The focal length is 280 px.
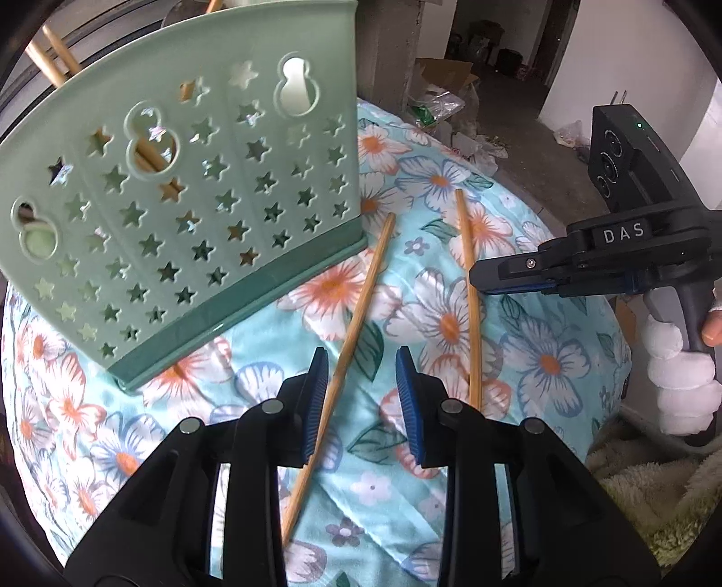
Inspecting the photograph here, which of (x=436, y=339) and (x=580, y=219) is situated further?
(x=580, y=219)

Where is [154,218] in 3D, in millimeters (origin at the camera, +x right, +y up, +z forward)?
(-80, 26, 82)

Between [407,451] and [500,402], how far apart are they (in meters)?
0.06

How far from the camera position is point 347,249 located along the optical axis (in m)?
0.17

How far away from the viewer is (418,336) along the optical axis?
5.88 inches

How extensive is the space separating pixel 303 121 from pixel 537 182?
148.4cm

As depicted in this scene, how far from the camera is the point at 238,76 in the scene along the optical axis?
0.227 feet

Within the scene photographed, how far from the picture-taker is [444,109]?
2.223ft

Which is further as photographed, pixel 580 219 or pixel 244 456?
pixel 580 219

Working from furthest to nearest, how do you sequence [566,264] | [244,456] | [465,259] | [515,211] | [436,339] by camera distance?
[515,211] > [465,259] > [436,339] > [566,264] > [244,456]

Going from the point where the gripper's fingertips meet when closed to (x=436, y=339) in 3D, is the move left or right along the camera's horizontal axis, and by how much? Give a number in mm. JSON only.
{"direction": "right", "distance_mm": 41}

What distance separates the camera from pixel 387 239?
0.585 feet

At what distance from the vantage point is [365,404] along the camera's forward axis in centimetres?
12.9

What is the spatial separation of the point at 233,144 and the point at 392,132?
200 millimetres

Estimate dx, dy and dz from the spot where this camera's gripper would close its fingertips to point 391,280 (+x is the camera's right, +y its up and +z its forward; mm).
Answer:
(17, 39, 35)

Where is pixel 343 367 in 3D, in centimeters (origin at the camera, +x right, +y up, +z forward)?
(-1.0, -4.1, 13.7)

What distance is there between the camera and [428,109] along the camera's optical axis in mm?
689

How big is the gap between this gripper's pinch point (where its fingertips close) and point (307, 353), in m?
0.03

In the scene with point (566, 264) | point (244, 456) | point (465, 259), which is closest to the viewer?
point (244, 456)

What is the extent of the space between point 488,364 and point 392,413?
0.06 m

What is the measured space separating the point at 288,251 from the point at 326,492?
123 millimetres

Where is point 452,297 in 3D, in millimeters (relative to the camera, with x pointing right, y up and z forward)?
(55, -6, 163)

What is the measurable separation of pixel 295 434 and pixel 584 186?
6.507 feet

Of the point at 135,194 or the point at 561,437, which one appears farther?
the point at 561,437

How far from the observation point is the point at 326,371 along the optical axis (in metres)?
0.11

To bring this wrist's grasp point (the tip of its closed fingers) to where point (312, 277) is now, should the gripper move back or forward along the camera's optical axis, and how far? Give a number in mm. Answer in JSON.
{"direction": "forward", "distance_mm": 30}

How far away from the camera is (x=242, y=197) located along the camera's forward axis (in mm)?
105
